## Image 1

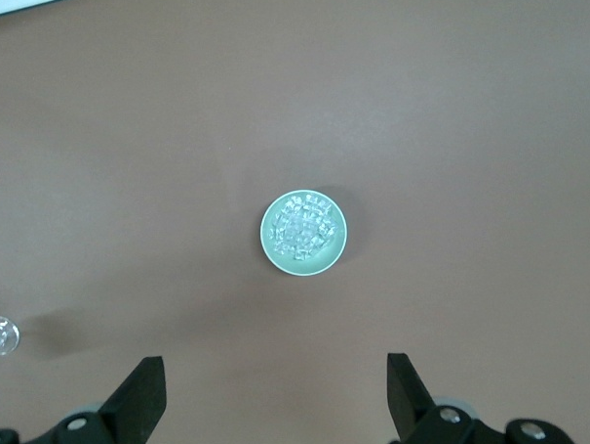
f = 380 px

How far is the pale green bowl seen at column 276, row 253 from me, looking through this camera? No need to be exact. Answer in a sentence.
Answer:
From the look of it, the pale green bowl seen at column 276, row 253 is 24 inches from the camera.
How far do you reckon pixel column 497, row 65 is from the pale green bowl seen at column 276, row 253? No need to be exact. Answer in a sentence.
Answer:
The segment joining pixel column 497, row 65 and the pale green bowl seen at column 276, row 253 has a length of 19 inches.
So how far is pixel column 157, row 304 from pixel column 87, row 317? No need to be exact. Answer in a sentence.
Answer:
A string stretched from pixel column 157, row 304 to pixel column 87, row 317 would measure 5 inches.
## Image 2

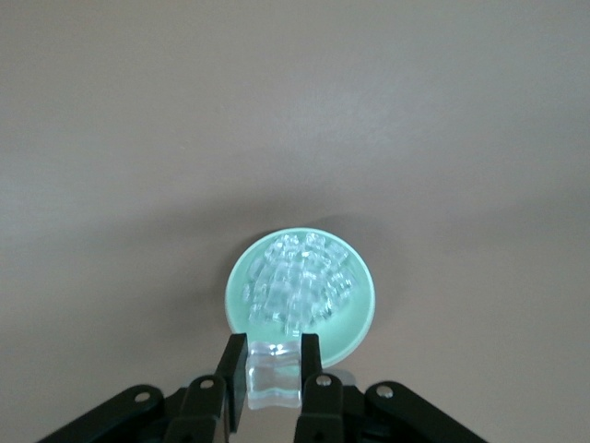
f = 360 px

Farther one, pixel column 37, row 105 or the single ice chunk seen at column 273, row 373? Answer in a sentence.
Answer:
In terms of distance to the camera, between pixel column 37, row 105 and the single ice chunk seen at column 273, row 373 the larger belongs to pixel column 37, row 105.
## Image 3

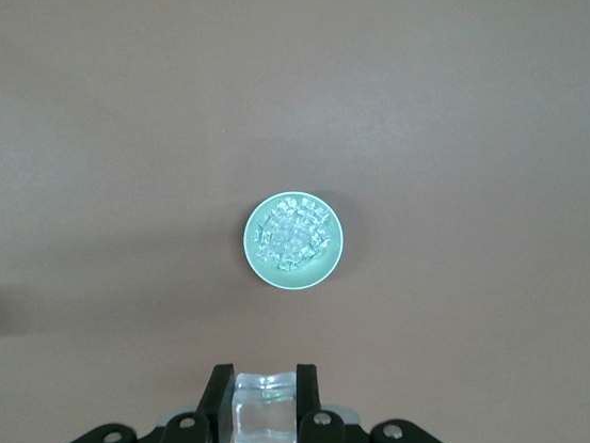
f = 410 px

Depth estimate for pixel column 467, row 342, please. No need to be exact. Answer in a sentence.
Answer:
The camera sees pixel column 467, row 342 at a depth of 25 inches.
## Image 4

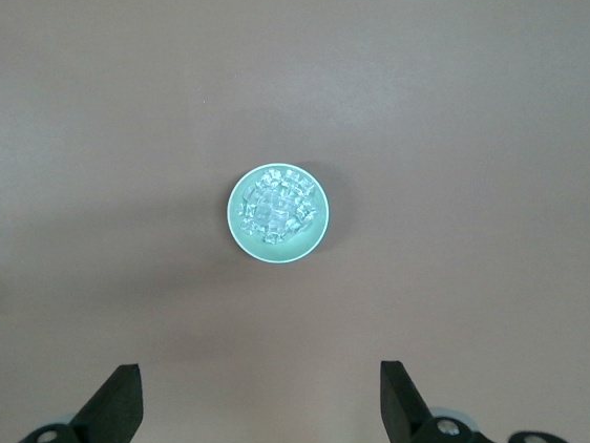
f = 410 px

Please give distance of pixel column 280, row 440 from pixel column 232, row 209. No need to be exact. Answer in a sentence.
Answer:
Measured point to point, pixel column 280, row 440 and pixel column 232, row 209 are 16 inches apart.
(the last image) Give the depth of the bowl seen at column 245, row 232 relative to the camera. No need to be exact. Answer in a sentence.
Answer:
From the lens, the bowl seen at column 245, row 232 is about 22 inches away.
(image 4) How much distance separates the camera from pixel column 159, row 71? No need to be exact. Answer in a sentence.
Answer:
Measured from the camera, pixel column 159, row 71 is 22 inches away.
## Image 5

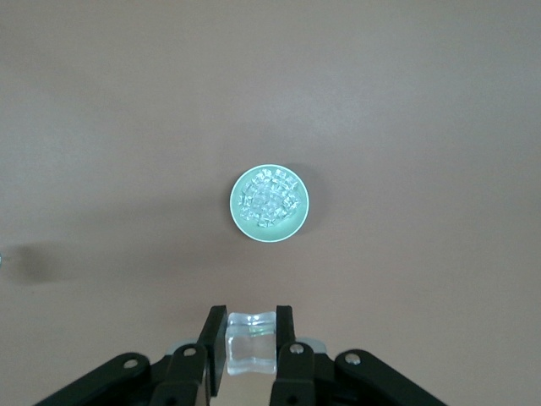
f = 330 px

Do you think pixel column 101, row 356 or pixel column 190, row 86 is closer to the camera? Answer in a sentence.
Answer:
Comparing pixel column 101, row 356 and pixel column 190, row 86, the smaller distance from the camera belongs to pixel column 190, row 86.
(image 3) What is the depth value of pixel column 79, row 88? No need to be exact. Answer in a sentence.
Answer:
The distance between the lens and pixel column 79, row 88 is 23 inches.
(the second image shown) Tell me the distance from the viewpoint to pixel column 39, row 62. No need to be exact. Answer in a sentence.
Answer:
The distance from the camera to pixel column 39, row 62 is 13 inches.
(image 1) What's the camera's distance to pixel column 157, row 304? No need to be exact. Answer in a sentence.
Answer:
The distance between the lens and pixel column 157, row 304 is 26 inches.
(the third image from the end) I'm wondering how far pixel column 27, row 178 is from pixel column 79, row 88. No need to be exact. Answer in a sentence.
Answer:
The estimated distance from pixel column 27, row 178 to pixel column 79, row 88 is 6 inches.
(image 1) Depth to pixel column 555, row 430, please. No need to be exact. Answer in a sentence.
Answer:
The camera sees pixel column 555, row 430 at a depth of 4 inches.
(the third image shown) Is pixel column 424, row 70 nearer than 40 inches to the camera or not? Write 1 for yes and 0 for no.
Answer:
1
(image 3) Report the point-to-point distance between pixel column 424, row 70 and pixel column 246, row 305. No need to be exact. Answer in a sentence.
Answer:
In the real scene, pixel column 424, row 70 and pixel column 246, row 305 are separated by 17 inches, point to point.
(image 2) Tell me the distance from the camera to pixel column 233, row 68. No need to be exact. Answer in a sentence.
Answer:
From where the picture was taken, pixel column 233, row 68 is about 13 inches away.
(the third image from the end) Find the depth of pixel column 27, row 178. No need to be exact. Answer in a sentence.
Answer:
The depth at pixel column 27, row 178 is 24 inches.
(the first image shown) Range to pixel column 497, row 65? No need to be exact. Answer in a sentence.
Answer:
The estimated depth of pixel column 497, row 65 from the camera is 24 inches.
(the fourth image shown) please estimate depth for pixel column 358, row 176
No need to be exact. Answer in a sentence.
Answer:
Measured from the camera, pixel column 358, row 176 is 23 inches away.
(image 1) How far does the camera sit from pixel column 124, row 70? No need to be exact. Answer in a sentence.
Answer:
Pixel column 124, row 70 is at a depth of 24 inches.
